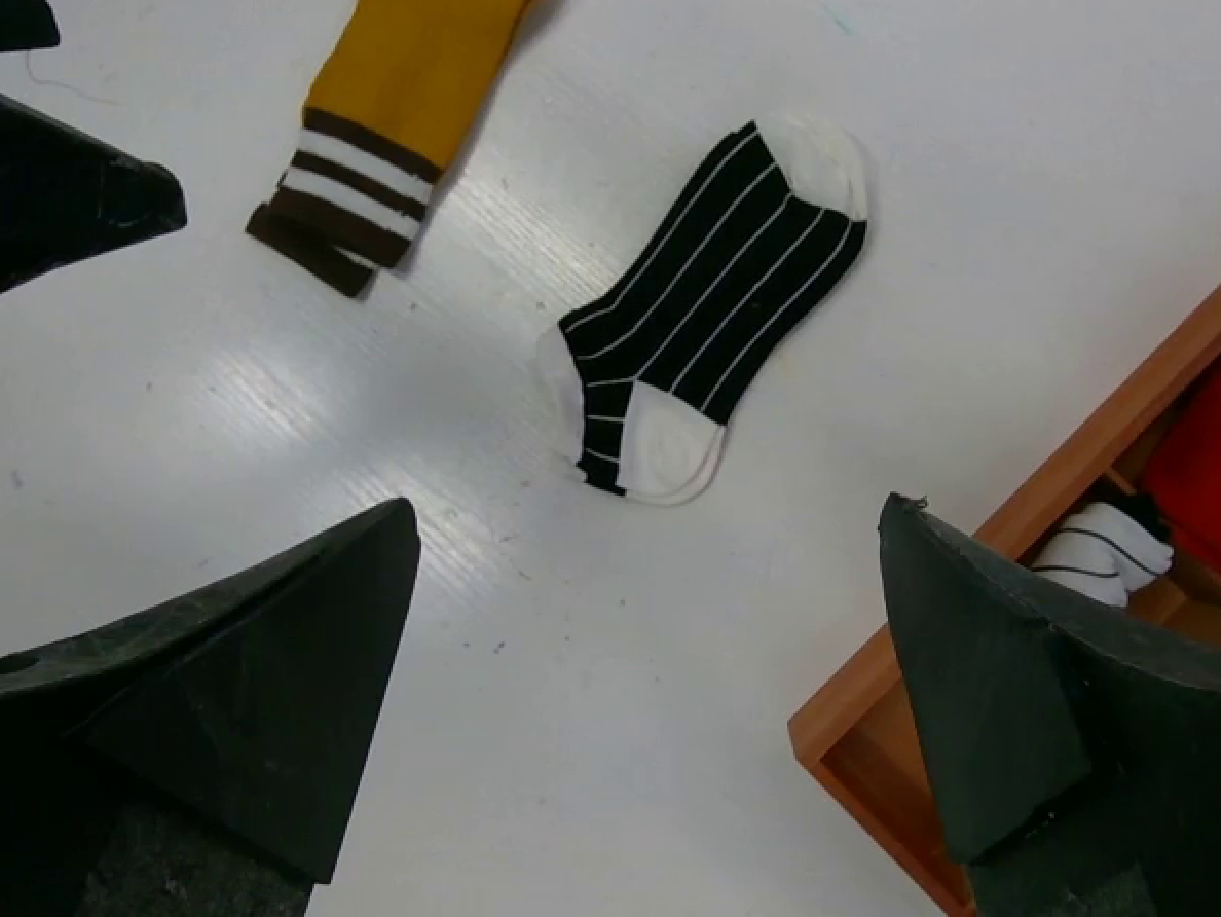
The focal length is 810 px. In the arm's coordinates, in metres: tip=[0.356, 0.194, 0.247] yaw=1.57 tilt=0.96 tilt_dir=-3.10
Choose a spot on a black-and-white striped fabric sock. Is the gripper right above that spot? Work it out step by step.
Black-and-white striped fabric sock: pixel (1100, 552)
Where the gripper would land: (701, 501)
Gap right in the picture ≈ 0.162 m
Gap up in the picture ≈ -0.020 m
Picture right, in the arm's axes = (cos(yaw), sin(yaw)) = (cos(1.57), sin(1.57)) = (0.001, 1.000)
Picture up, in the arm's axes = (-sin(yaw), cos(yaw)) = (-1.000, 0.001)
Move = gap right × picture right + gap up × picture up = 0.162 × (0.001, 1.000) + (-0.020) × (-1.000, 0.001) = (0.020, 0.162) m
Goal = tip + move = (0.356, 0.194) + (0.020, 0.162) = (0.376, 0.356) m
Distance to move = √(0.020² + 0.162²) = 0.163 m
Lined up (within 0.02 m)? 0.163 ≥ 0.02, so no
